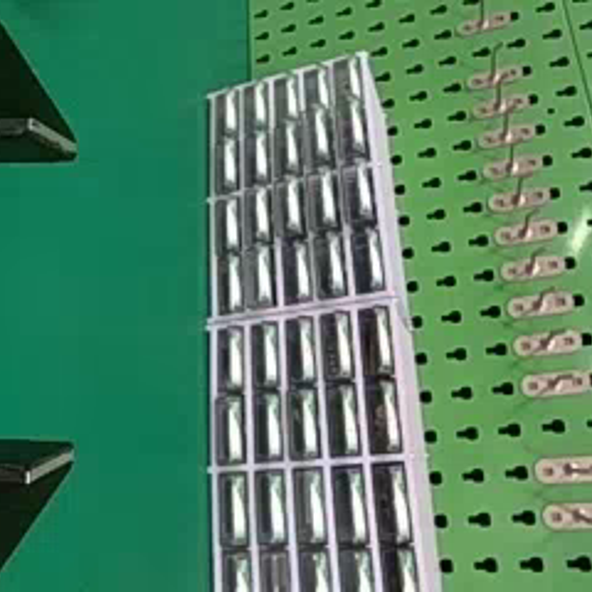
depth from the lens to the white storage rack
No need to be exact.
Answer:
Around 55 cm.
